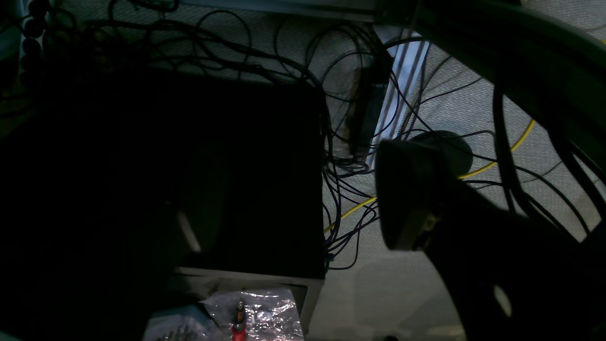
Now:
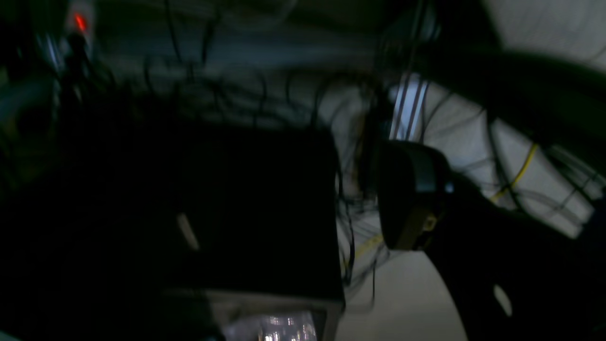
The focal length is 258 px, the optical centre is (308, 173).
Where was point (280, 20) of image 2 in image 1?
out of view
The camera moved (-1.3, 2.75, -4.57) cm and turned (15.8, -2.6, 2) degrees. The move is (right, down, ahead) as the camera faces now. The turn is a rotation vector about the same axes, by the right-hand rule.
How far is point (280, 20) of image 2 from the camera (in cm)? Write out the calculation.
Same point in image 1: out of view, so can't triangulate
Depth by eye ~ 42.5 cm
